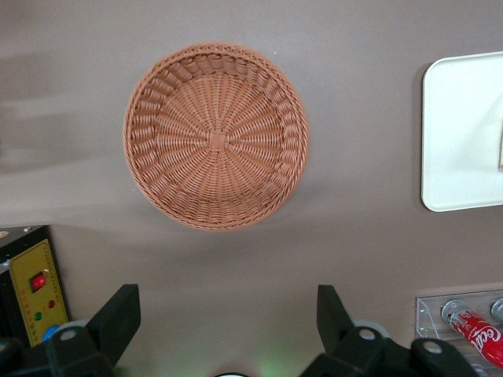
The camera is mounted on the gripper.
In the gripper's forward direction, the gap from the tips to the basket weave measures 37.7 cm.
The lateral and vertical move bringing the gripper in line with the basket weave is 5.0 cm left and 10.2 cm up.
